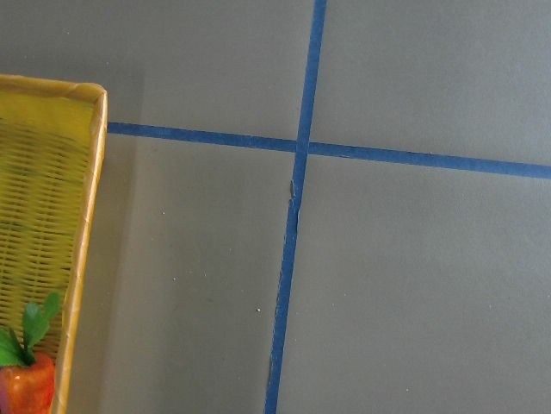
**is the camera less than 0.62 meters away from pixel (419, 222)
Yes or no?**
Yes.

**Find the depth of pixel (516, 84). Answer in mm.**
About 318 millimeters.

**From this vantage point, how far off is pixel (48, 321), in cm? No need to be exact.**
About 32 centimeters.

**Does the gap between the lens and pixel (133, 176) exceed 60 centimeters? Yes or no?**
No.

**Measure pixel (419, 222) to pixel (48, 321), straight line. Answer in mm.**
About 311 millimeters.

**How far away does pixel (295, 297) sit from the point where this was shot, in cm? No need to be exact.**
About 34 centimeters.

